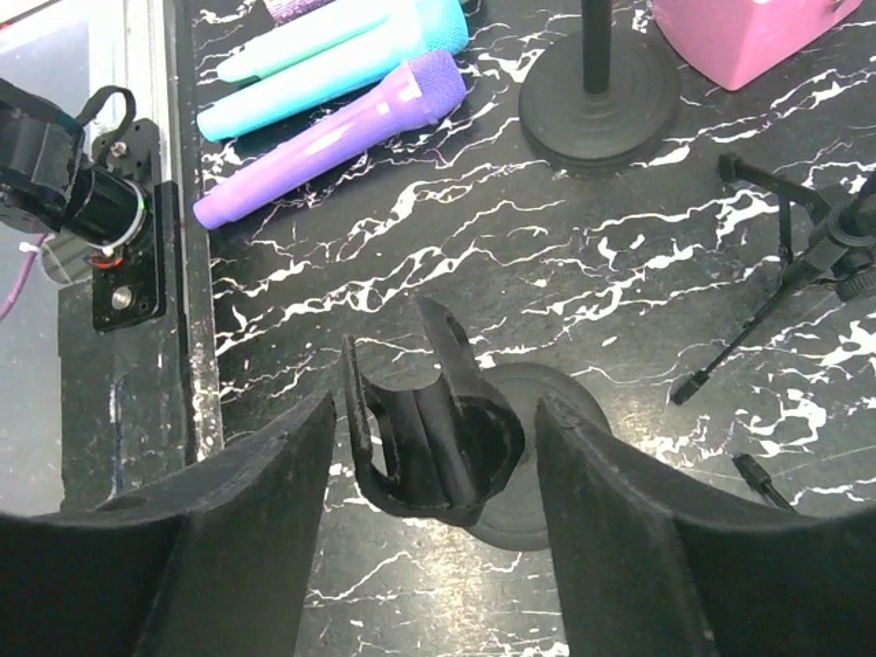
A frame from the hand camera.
Prompt: If the tripod stand located at (843, 218) were knocked straight sideways toward the closer of the photo's left and right edges, which edge would it head for, left or right?
Response: Right

Prompt: To get the thin black pole located at (594, 60) out of the picture by the shortest sideways route, do I slide it left or right?
Response: Right

